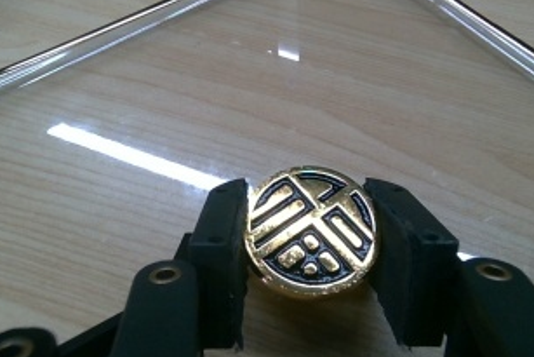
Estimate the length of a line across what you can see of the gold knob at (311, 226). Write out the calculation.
Real size ≈ 3.0 cm
Edges: (311, 168), (311, 296)
Size in the image = 296 − 168 = 128 px
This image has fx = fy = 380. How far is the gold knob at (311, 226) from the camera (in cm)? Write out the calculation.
Depth = focal length × real size / size in the image = 380 × 3.0 / 128 = 8.9 cm
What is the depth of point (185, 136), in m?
0.138
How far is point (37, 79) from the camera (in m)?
0.151
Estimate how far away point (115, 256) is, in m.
0.115
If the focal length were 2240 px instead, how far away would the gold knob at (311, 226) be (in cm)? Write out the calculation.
Depth = focal length × real size / size in the image = 2240 × 3.0 / 128 = 52.5 cm
